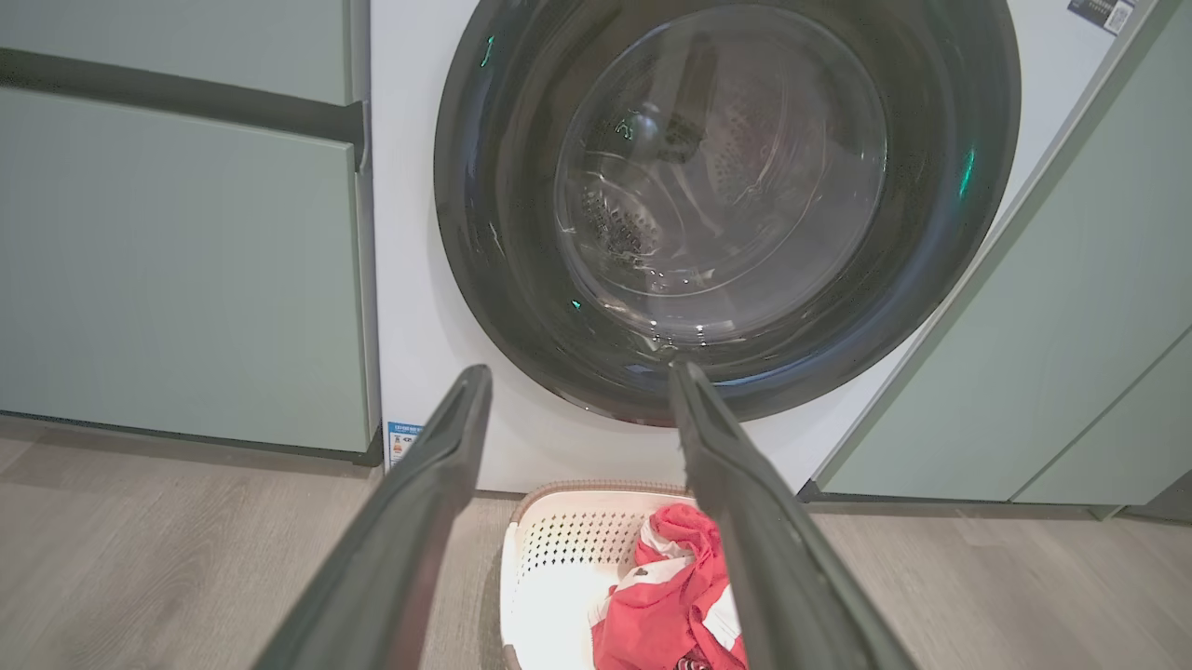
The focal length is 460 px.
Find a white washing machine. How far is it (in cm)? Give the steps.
Pixel: (705, 180)
Opposite edges: (375, 245), (978, 245)
Size in the image = 978 - 375 = 603 px
Real size ≈ 55.8 cm
Depth = focal length * real size / size in the image = 460 * 55.8 / 603 = 42.6 cm
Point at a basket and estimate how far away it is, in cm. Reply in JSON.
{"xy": [577, 522], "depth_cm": 57.3}
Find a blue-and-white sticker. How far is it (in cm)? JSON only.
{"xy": [399, 429], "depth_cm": 57.1}
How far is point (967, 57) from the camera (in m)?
0.34
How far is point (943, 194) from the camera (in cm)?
39.8
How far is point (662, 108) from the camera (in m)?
0.40
